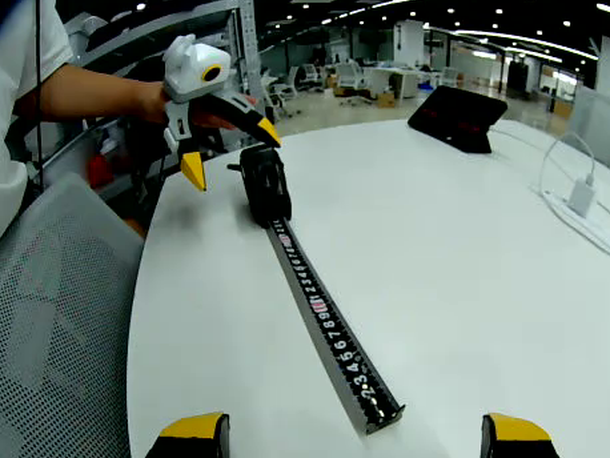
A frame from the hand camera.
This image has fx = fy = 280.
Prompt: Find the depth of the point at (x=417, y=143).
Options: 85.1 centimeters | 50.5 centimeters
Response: 50.5 centimeters

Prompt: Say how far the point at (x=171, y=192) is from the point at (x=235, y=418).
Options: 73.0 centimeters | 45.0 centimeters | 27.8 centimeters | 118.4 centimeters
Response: 45.0 centimeters

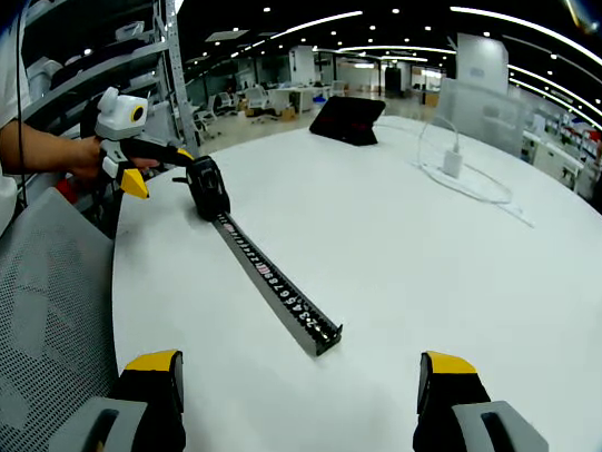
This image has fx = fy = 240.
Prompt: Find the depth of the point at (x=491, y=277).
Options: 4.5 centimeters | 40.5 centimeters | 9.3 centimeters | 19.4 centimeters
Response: 19.4 centimeters

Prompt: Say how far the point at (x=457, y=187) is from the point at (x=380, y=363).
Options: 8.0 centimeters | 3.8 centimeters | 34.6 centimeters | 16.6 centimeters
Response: 34.6 centimeters

